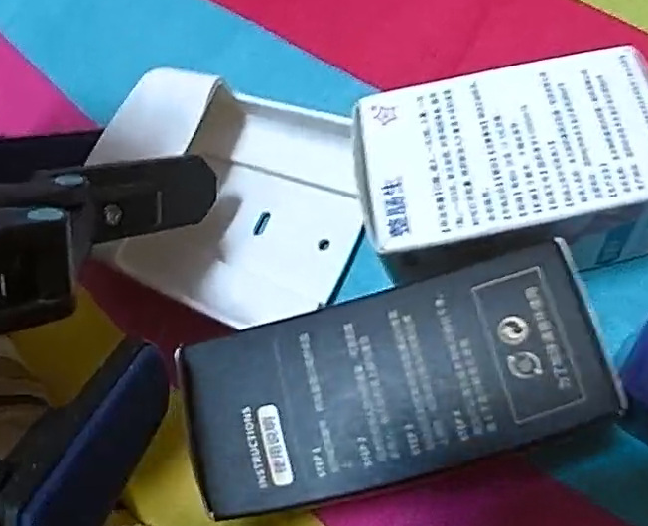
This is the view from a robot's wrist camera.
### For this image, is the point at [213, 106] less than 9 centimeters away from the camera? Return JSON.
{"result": false}

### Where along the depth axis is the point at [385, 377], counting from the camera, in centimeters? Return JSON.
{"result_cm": 11.1}

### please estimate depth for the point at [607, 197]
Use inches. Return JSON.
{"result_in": 4.3}

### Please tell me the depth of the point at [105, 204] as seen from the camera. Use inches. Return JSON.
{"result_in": 5.1}

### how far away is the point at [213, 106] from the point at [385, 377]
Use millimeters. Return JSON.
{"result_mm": 94}

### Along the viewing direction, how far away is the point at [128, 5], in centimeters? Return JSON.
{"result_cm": 22.8}

